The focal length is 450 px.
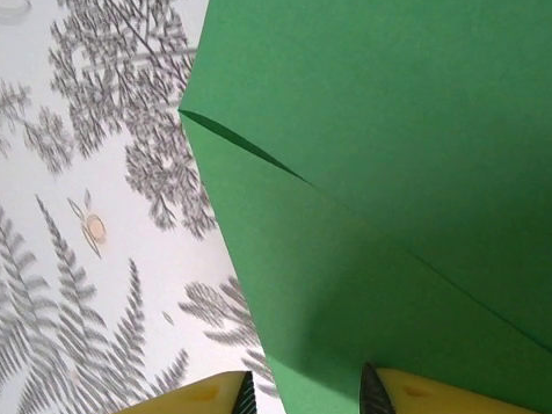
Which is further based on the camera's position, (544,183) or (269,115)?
(269,115)

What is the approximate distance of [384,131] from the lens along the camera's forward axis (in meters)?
0.078

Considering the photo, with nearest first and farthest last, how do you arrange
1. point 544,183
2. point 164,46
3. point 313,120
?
point 544,183 → point 313,120 → point 164,46

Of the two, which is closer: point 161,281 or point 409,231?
point 409,231

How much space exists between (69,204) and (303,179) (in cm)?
8.2

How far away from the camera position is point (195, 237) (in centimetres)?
11.1

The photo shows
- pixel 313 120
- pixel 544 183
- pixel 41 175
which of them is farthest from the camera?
pixel 41 175

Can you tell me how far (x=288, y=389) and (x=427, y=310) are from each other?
0.136 feet

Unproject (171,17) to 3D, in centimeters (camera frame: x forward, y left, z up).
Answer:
(10.3, 2.3, 4.2)

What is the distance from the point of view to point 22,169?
0.482 ft

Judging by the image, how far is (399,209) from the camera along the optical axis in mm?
79

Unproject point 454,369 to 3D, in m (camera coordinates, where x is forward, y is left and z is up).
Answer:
(0.078, -0.032, -0.029)

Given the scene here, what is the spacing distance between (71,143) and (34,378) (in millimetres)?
96

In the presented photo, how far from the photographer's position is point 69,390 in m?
0.159

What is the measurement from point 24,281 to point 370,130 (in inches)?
5.37

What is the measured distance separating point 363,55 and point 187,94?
0.143 ft

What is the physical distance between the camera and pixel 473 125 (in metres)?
0.069

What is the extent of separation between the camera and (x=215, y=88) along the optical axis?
3.85 inches

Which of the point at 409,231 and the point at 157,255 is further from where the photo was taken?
the point at 157,255

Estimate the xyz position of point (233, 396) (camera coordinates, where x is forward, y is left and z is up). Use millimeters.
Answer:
(77, 7, -32)

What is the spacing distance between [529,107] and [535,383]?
0.145ft

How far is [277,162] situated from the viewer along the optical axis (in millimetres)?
92

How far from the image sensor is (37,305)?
0.159 m
